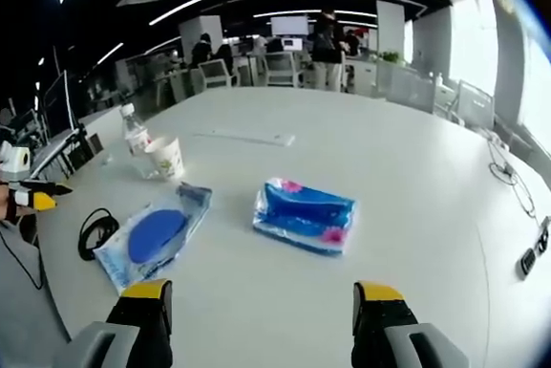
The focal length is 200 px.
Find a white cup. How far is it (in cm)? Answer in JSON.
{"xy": [163, 152], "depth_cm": 35.0}
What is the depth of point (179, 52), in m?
3.753
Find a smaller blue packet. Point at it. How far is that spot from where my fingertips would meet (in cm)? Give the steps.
Where the fingertips would meet: at (274, 277), depth ≈ 12.8 cm
Smaller blue packet: at (309, 219), depth ≈ 27.0 cm
Ahead = object depth − fingertip depth = 27.0 − 12.8 = 14.2 cm
Right of the fingertips ≈ 6.0 cm
Down from the fingertips ≈ -2.2 cm
Straight-line distance = √(ahead² + right² + down²) = √(14.2² + 6.0² + (-2.2)²) = 15.6 cm
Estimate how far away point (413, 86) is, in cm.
117.2
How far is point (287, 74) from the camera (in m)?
2.341
